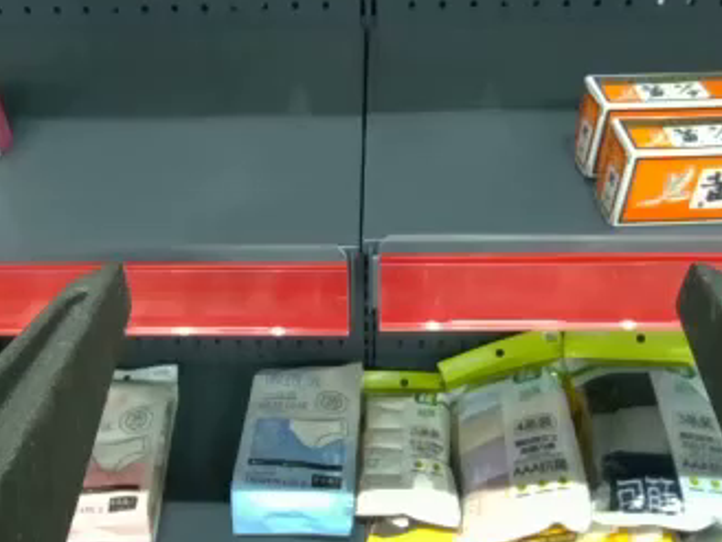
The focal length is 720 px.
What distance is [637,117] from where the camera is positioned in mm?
389

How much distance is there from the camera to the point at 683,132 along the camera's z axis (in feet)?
1.218

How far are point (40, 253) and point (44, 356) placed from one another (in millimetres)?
307

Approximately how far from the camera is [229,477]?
74.2 centimetres

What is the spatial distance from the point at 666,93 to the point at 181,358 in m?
0.607

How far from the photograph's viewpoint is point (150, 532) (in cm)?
67.9

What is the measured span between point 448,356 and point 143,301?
0.499m

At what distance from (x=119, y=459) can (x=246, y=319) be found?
42.4 cm

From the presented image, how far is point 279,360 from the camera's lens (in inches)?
32.02

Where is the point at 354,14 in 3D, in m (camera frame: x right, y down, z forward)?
(-0.008, -0.213, 0.613)

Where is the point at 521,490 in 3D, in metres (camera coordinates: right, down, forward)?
(0.146, 0.203, 0.659)

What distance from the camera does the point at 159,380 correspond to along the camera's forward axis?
82.3 centimetres

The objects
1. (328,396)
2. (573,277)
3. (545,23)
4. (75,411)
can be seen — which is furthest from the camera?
(328,396)

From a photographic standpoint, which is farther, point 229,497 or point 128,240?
point 229,497

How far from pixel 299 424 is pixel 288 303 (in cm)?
39.8

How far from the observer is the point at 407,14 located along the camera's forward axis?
61.2cm

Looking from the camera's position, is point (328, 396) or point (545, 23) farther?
point (328, 396)

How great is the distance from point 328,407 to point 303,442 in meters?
0.049

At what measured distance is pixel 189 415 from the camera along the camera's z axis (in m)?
0.790

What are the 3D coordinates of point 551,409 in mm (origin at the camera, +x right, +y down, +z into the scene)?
(189, 140, 723)

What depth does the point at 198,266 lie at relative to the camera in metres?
0.380

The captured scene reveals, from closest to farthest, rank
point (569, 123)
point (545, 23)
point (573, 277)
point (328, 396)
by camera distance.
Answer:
point (573, 277), point (569, 123), point (545, 23), point (328, 396)

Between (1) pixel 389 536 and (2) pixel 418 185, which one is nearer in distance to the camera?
(2) pixel 418 185
